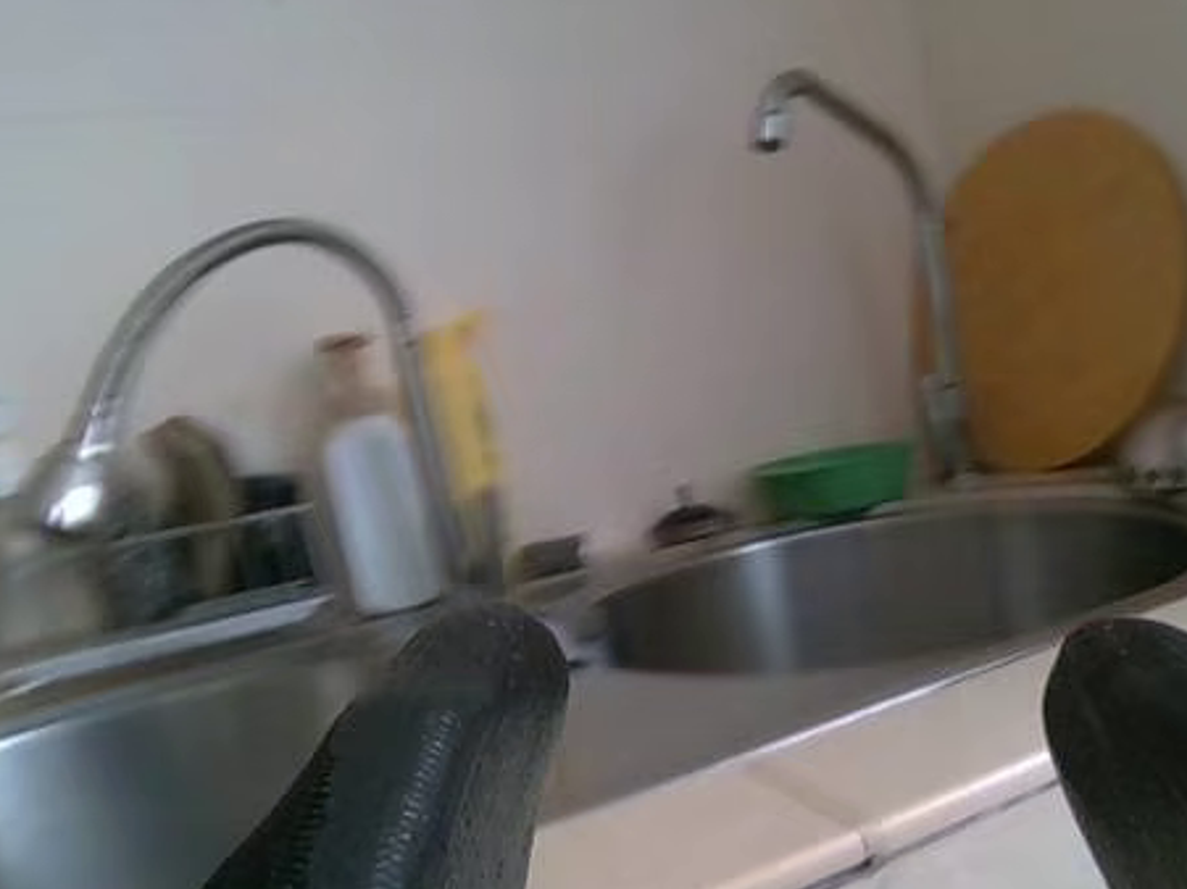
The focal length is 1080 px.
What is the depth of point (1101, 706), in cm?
9.4
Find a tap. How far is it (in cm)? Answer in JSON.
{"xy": [772, 127], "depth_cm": 74.7}
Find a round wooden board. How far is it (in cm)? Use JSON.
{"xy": [1064, 219], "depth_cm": 86.5}
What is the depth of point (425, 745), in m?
0.071
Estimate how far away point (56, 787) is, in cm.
59.4
